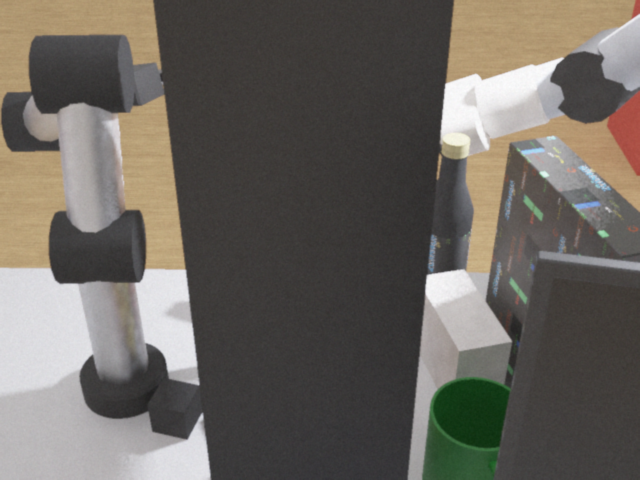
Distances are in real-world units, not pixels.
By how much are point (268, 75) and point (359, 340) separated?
0.204 m

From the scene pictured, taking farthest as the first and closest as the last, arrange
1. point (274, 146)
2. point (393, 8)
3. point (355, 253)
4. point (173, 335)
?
point (173, 335) > point (355, 253) > point (274, 146) > point (393, 8)

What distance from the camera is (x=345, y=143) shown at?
0.458m

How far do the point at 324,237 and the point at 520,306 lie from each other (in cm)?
40.6

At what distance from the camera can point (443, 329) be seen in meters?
0.859

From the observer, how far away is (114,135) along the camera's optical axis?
29.63 inches

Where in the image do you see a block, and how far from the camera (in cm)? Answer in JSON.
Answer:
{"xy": [461, 332], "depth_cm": 84.5}

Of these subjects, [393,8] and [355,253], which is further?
[355,253]

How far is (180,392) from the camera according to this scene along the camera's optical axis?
846 millimetres

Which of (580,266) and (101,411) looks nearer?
(580,266)

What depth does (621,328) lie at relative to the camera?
38.9 centimetres

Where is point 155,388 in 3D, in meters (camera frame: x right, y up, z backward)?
(-0.178, -0.160, -0.869)

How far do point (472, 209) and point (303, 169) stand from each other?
1.714 ft

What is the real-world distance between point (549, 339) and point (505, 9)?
170.07 inches

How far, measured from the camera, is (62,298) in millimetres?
1039

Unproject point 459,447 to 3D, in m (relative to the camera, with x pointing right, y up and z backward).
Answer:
(0.124, -0.185, -0.716)

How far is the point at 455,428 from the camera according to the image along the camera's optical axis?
820 mm

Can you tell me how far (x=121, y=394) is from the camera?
0.852 m
